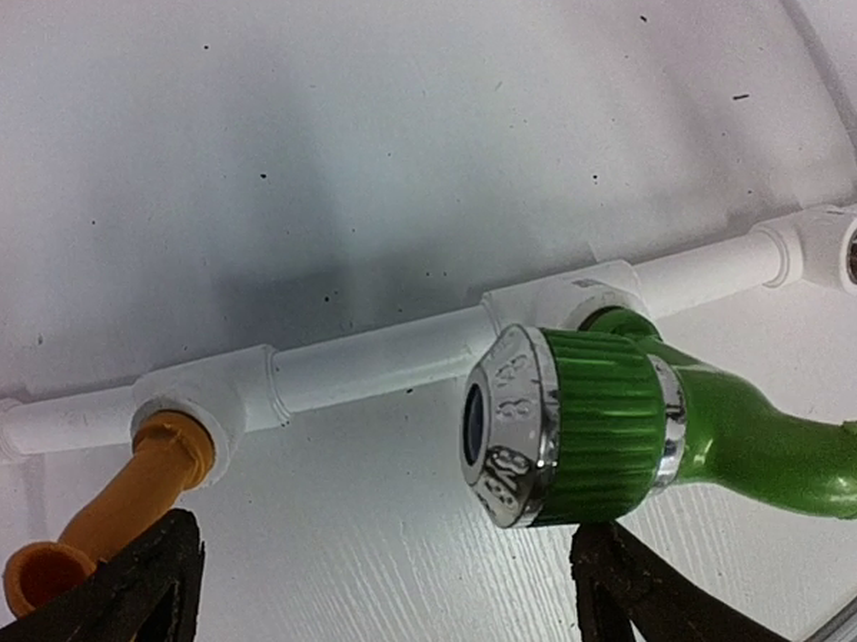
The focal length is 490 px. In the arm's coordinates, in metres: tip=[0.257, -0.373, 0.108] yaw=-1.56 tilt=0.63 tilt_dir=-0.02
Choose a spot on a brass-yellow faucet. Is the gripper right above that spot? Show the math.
Brass-yellow faucet: pixel (118, 506)
Going straight down, the gripper lands at: (387, 456)
Gap right in the picture ≈ -0.071 m
Gap up in the picture ≈ -0.003 m
Picture right, in the arm's axes = (cos(yaw), sin(yaw)) = (cos(-1.56), sin(-1.56)) = (0.011, -1.000)
Picture up, in the arm's axes = (-sin(yaw), cos(yaw)) = (1.000, 0.011)
Move = gap right × picture right + gap up × picture up = -0.071 × (0.011, -1.000) + (-0.003) × (1.000, 0.011) = (-0.004, 0.071) m
Goal = tip + move = (0.257, -0.373) + (-0.004, 0.071) = (0.253, -0.302) m
Distance to move = √((-0.004)² + 0.071²) = 0.071 m
Lined up (within 0.02 m)? 0.071 ≥ 0.02, so no
